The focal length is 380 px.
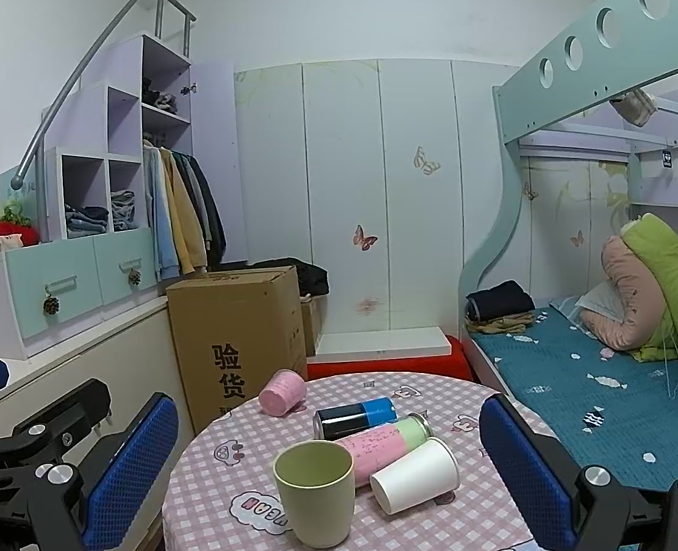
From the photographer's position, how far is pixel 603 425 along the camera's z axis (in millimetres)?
805

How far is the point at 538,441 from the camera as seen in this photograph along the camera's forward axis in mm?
86

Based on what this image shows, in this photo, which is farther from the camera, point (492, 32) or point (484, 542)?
point (492, 32)

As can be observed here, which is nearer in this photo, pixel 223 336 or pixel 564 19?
pixel 223 336

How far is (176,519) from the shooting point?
0.347m

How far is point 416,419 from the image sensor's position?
0.451 m

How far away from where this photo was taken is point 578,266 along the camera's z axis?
1.806 meters

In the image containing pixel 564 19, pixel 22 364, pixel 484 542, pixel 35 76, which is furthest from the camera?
pixel 564 19

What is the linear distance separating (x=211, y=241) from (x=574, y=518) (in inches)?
70.73

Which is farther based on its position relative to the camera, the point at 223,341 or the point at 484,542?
the point at 223,341

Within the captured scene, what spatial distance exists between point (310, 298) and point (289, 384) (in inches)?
43.16

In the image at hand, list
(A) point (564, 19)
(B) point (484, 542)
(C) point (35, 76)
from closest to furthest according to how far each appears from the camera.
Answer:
(B) point (484, 542)
(C) point (35, 76)
(A) point (564, 19)

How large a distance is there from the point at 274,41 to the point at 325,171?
80.9cm

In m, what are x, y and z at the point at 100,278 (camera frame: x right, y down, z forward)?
(-0.774, 0.002, 1.055)

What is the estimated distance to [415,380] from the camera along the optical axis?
69.7 centimetres

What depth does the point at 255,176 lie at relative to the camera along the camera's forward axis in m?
1.867

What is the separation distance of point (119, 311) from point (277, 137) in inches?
45.79

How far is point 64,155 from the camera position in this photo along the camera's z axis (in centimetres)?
89.4

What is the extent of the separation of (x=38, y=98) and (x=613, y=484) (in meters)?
1.834

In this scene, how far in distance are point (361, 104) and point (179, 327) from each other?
1.362 meters

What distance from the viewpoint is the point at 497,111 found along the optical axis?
1.716 meters

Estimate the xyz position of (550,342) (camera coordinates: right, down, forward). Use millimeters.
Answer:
(925, 282, 1439)

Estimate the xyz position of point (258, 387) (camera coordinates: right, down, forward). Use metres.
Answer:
(-0.291, 0.403, 1.299)
